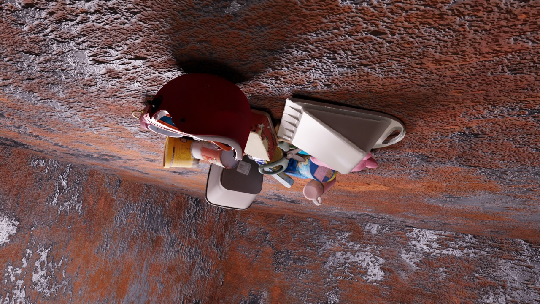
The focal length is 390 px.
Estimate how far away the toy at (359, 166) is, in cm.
110.8
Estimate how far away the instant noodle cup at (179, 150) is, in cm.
135.2
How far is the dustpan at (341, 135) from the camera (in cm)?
91.5
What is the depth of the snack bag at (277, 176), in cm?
133.9
